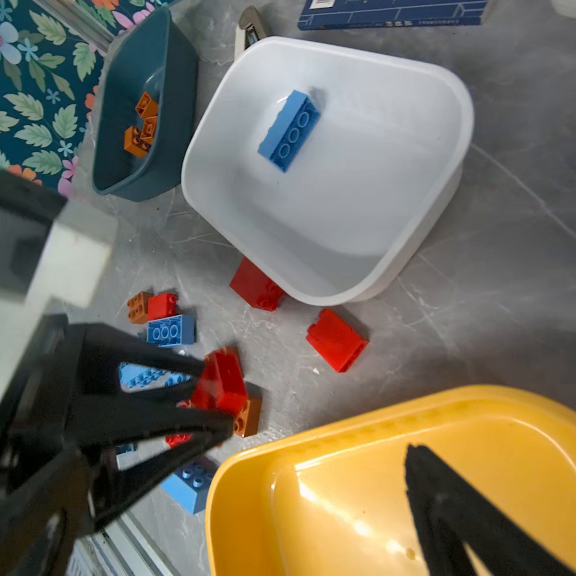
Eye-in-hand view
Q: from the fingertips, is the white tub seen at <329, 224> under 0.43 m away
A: yes
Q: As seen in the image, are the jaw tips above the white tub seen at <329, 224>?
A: no
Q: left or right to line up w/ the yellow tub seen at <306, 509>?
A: right
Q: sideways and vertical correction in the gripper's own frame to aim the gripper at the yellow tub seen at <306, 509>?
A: 0.052 m to the right, 0.184 m down
